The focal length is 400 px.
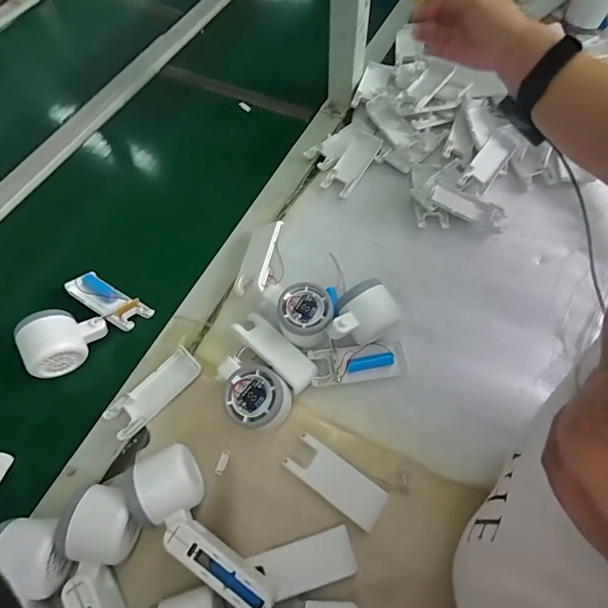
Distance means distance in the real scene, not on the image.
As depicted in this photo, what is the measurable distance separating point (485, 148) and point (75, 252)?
589 millimetres

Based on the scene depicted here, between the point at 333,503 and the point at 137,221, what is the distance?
1.545 feet

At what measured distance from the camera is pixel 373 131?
0.559m

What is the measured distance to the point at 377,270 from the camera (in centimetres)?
50.1

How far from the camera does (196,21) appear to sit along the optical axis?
28.47 inches

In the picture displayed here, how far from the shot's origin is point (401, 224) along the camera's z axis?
1.702 feet

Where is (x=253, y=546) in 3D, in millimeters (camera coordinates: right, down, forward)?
(-46, 221, 363)

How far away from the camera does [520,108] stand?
439mm

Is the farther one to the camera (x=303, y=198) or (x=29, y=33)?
(x=29, y=33)

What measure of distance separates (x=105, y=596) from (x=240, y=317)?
0.279m

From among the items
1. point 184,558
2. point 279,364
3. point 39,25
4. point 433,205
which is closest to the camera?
point 184,558

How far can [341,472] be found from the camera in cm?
38.5

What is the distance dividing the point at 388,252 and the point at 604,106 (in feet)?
0.819

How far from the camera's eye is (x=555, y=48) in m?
0.396

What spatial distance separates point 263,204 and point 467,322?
302 mm

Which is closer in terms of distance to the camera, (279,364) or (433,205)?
(279,364)

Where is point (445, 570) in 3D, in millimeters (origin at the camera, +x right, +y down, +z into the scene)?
(127, 239, 358)

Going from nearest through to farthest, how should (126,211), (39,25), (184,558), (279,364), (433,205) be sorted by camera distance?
(184,558)
(279,364)
(433,205)
(126,211)
(39,25)

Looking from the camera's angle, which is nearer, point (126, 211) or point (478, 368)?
point (478, 368)

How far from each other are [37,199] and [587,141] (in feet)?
2.194

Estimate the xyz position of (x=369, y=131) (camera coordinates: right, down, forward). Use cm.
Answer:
(9.2, -24.2, 55.8)

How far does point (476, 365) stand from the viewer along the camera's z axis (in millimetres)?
440

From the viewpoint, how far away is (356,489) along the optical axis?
1.246 feet
